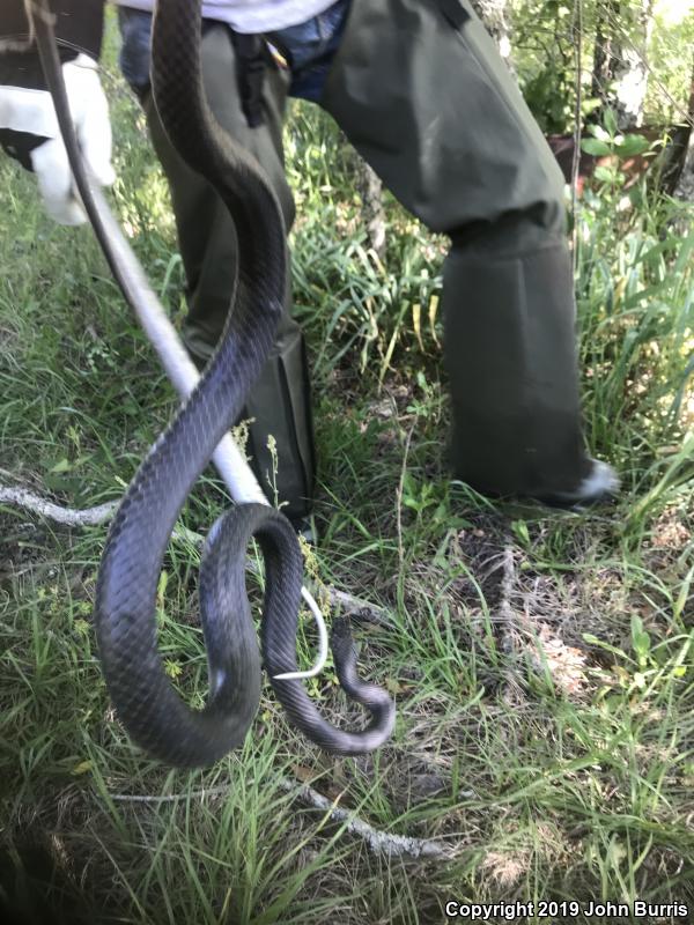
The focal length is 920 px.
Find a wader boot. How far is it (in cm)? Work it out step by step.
Position in the image: (219, 272)
Edges: (205, 26), (295, 522)
Apparent size = √((295 − 205)² + (522 − 26)²) = 504 px
Real size ≈ 77.1 cm
Distance from the camera = focal length × real size ÷ apparent size = 920 × 77.1 ÷ 504 = 140.7 cm
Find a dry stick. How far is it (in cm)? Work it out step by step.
Position in the image: (332, 812)
Edges: (112, 793), (450, 849)
Apparent size = √((450 − 112)² + (849 − 793)²) = 343 px
Real size ≈ 45.2 cm
Distance from the camera = focal length × real size ÷ apparent size = 920 × 45.2 ÷ 343 = 121.2 cm
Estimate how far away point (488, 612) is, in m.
1.428
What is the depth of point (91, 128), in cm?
121.5
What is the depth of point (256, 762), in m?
1.282
